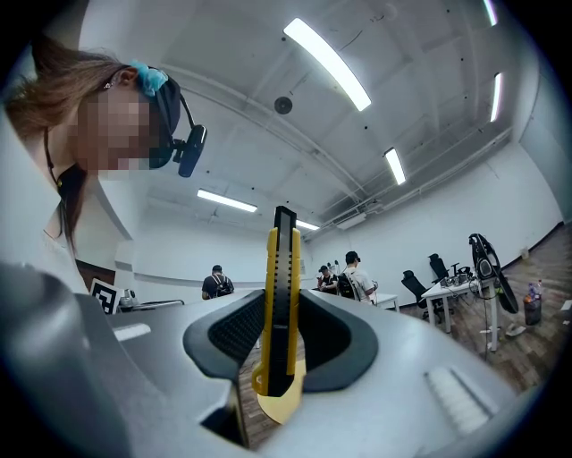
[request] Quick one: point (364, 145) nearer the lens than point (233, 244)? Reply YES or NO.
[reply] YES.
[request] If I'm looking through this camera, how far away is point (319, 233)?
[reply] 4.8 m.
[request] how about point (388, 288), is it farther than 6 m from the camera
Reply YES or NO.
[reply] NO.
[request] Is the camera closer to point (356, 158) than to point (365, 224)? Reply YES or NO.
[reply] YES.
